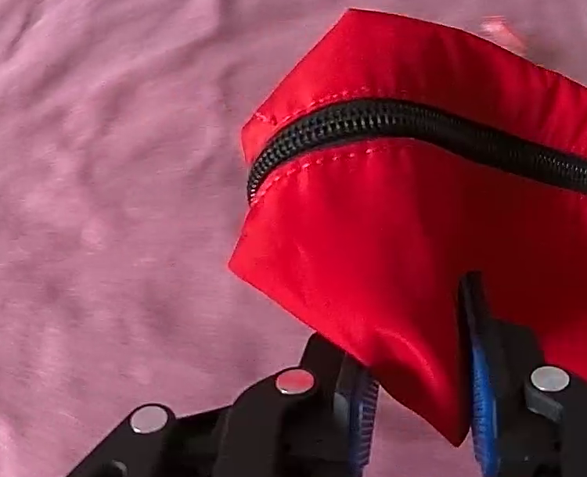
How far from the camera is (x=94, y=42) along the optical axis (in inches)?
10.24

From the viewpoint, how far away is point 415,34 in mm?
101

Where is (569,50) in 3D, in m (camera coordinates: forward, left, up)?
(0.300, -0.205, 0.142)

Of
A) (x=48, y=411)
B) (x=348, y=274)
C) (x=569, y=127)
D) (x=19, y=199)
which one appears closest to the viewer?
(x=348, y=274)

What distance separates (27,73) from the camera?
0.252 meters

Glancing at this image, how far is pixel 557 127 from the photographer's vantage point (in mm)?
113

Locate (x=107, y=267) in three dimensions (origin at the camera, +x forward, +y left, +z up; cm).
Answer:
(23.1, 9.5, -1.6)

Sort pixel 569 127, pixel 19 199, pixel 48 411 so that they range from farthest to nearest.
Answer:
pixel 19 199 > pixel 48 411 > pixel 569 127

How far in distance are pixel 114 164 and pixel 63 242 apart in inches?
1.95

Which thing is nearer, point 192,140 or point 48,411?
point 48,411

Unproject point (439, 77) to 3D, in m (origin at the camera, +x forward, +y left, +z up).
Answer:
(0.101, -0.032, 0.037)

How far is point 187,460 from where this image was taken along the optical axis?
0.250ft

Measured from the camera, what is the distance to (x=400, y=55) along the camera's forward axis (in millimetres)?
99

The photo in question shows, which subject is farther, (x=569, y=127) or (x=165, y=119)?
(x=165, y=119)

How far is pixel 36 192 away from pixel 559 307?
0.250 metres

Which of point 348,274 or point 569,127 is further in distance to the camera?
point 569,127

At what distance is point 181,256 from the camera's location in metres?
0.236

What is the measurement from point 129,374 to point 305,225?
0.551 feet

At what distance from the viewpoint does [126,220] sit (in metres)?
0.238

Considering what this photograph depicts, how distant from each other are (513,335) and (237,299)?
0.162m

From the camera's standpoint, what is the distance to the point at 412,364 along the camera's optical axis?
0.287 ft

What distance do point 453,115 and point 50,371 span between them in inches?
8.68

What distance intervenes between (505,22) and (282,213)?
293 mm
